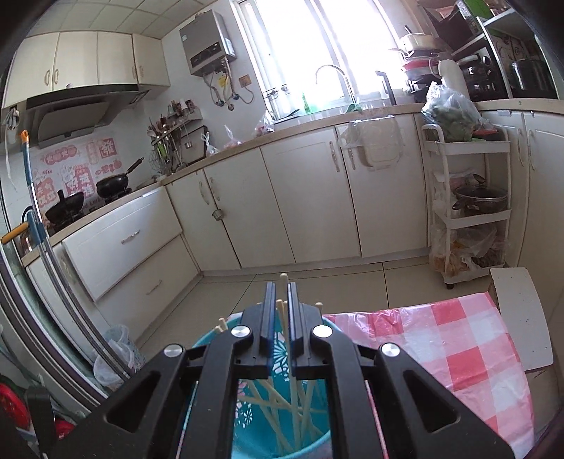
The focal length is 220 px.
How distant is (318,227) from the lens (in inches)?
42.94

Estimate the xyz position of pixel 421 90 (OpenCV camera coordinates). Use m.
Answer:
(0.838, -0.878, 0.876)

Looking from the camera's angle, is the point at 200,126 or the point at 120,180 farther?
the point at 200,126

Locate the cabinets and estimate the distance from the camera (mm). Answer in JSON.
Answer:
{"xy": [306, 197], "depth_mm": 1036}

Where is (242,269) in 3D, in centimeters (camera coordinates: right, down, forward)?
(-25.7, 21.3, 138.7)

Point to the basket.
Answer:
(282,418)

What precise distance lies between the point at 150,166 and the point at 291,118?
132.2 centimetres

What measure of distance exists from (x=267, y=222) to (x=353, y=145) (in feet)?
1.984

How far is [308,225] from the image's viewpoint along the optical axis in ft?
3.619

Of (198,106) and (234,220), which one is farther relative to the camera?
(198,106)

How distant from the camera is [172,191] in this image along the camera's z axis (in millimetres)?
1249

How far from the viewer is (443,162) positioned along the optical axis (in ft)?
1.867

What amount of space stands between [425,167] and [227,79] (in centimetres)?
146.3

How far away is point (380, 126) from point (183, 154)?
1477 mm

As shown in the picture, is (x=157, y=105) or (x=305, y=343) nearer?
(x=305, y=343)

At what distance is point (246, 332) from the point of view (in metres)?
0.078

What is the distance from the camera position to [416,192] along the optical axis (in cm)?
84.7

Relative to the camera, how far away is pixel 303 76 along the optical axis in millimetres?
1248

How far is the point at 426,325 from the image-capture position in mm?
253
